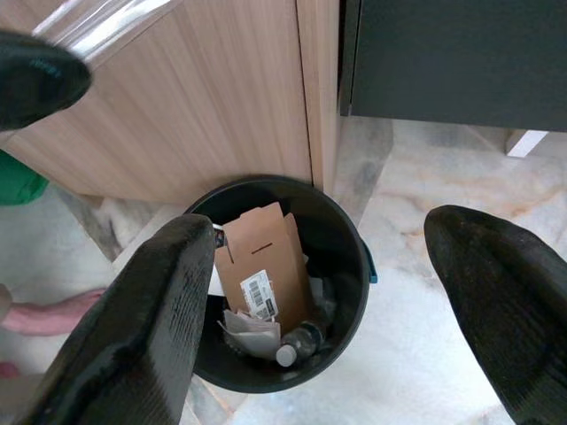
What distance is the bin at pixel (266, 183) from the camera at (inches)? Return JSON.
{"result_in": 22.5}

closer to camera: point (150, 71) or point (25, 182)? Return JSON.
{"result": "point (150, 71)"}

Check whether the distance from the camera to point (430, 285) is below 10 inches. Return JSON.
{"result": false}

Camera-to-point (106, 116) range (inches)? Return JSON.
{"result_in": 19.7}

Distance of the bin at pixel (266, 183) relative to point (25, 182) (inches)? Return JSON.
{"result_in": 28.4}

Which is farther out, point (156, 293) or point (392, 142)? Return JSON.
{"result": "point (392, 142)"}

